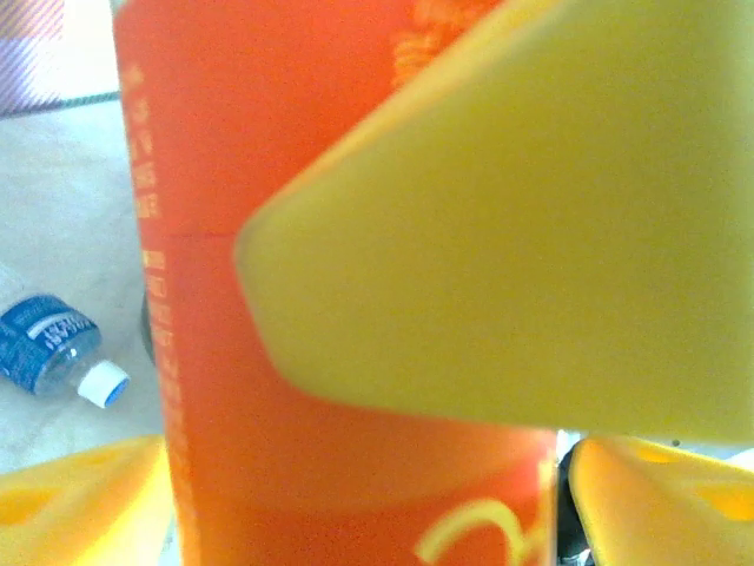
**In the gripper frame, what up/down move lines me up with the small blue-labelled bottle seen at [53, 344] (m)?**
Down by 0.106 m.

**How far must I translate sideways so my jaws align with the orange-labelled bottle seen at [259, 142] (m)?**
Left by 0.014 m.

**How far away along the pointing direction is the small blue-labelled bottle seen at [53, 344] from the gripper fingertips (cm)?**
20.2 cm.

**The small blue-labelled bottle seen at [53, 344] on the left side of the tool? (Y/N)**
Y.

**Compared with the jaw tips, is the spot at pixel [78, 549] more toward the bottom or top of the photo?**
Bottom.

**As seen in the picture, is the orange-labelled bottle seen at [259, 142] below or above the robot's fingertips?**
Above.

